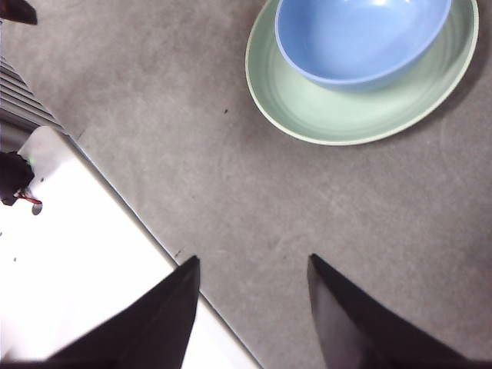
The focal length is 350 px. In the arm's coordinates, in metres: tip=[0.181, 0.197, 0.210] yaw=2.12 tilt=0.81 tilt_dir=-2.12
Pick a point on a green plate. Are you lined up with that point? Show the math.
Green plate: pixel (315, 114)
Spot straight below the gripper: (349, 288)
Gap right in the image ≈ -0.016 m
Gap up in the image ≈ 0.155 m
Image right, in the arm's axes = (cos(yaw), sin(yaw)) = (cos(2.12), sin(2.12)) = (-0.522, 0.853)
Image up, in the arm's axes = (-sin(yaw), cos(yaw)) = (-0.853, -0.522)
Move = gap right · image right + gap up · image up = -0.016 · (-0.522, 0.853) + 0.155 · (-0.853, -0.522) = (-0.124, -0.095) m
Goal = tip + move = (0.181, 0.197) + (-0.124, -0.095) = (0.057, 0.102) m
Length of the move = √((-0.124)² + (-0.095)²) = 0.156 m
Lined up (within 0.02 m)? 0.156 ≥ 0.02, so no
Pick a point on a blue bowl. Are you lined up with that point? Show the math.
Blue bowl: pixel (349, 45)
Spot straight below the gripper: (349, 288)
Gap right in the image ≈ 0.021 m
Gap up in the image ≈ 0.218 m
Image right, in the arm's axes = (cos(yaw), sin(yaw)) = (cos(2.12), sin(2.12)) = (-0.522, 0.853)
Image up, in the arm's axes = (-sin(yaw), cos(yaw)) = (-0.853, -0.522)
Move = gap right · image right + gap up · image up = 0.021 · (-0.522, 0.853) + 0.218 · (-0.853, -0.522) = (-0.197, -0.096) m
Goal = tip + move = (0.181, 0.197) + (-0.197, -0.096) = (-0.016, 0.101) m
Length of the move = √((-0.197)² + (-0.096)²) = 0.219 m
Lined up (within 0.02 m)? 0.219 ≥ 0.02, so no
